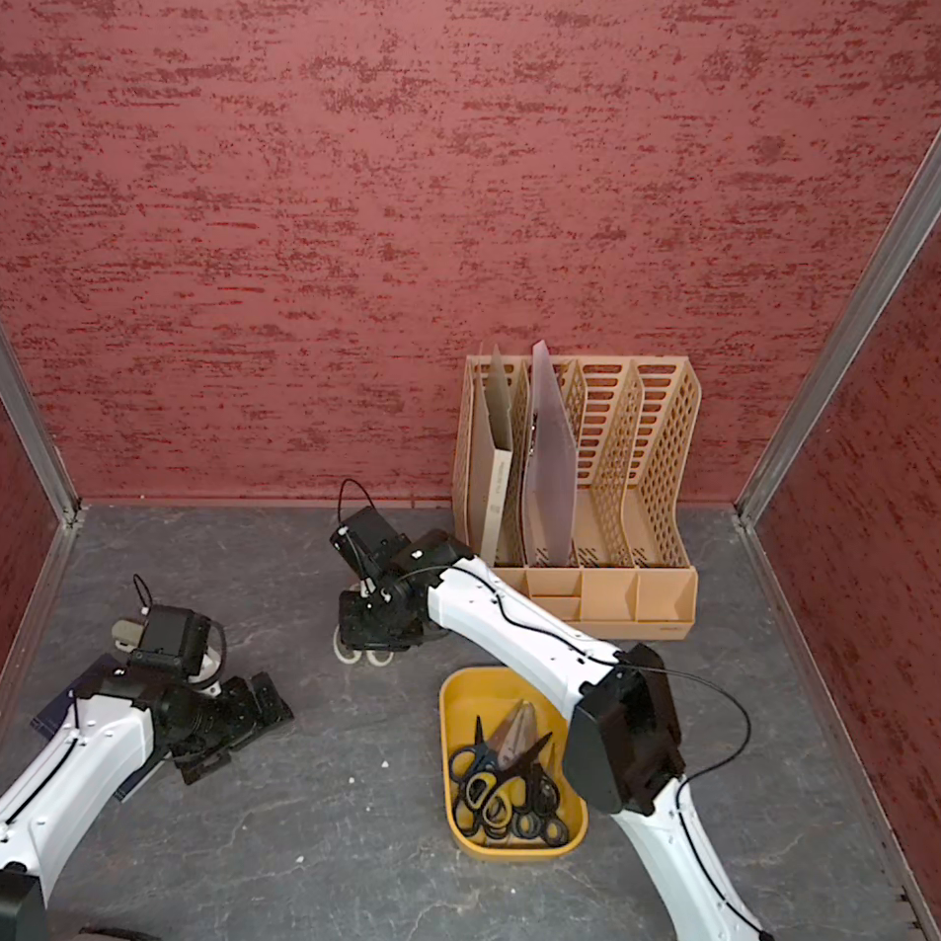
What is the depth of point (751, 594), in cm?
113.0
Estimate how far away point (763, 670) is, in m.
1.040
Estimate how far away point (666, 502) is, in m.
1.120
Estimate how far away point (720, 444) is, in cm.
117.7
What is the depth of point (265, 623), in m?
1.079
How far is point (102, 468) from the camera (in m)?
1.219
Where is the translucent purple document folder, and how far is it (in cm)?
(551, 527), 119.0 cm
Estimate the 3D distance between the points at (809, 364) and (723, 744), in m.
0.570
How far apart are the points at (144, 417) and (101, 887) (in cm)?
68.1
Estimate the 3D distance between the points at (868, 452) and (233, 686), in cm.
90.7
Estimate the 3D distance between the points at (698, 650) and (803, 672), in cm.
16.5
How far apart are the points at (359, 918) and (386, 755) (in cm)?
20.3
